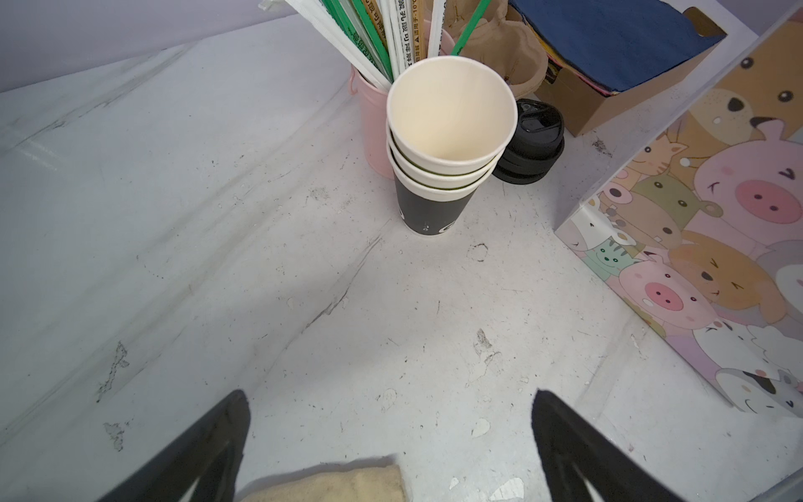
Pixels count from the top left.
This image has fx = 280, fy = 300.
Along the gripper's pointing direction, how far is the fingertip plane from the cartoon-print paper bag at (694, 243)? Ignoring sideways offset, the cartoon-print paper bag at (694, 243) is ahead of the fingertips along the approach axis by 12.0 cm.
The gripper must shift which way to line up with the cartoon-print paper bag at (694, 243), left or right? The cartoon-print paper bag at (694, 243) is positioned to the gripper's right.
